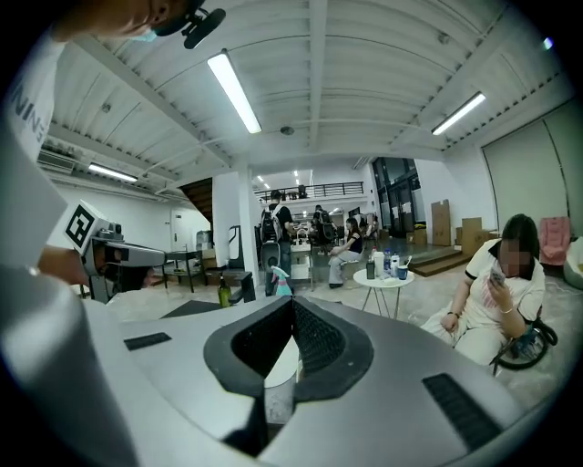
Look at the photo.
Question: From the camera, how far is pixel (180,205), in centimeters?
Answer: About 468.4 centimeters from the camera.

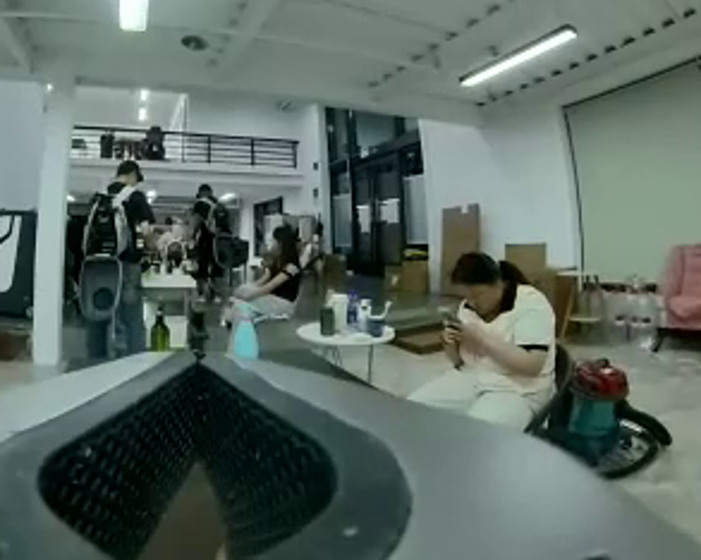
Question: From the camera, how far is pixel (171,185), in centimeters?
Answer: About 431.5 centimeters from the camera.

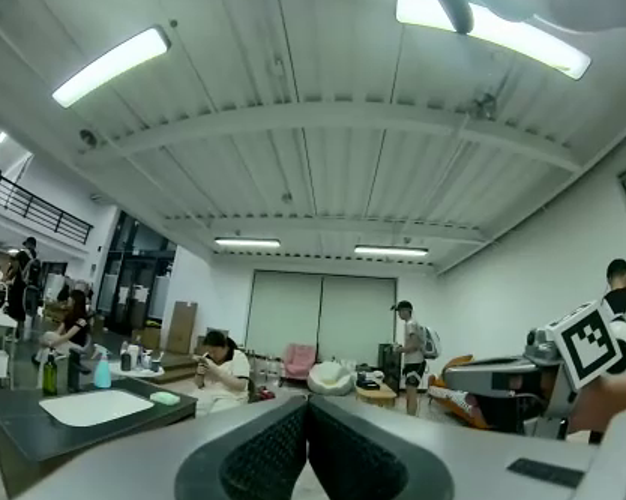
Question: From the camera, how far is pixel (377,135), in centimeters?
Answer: About 198.3 centimeters from the camera.

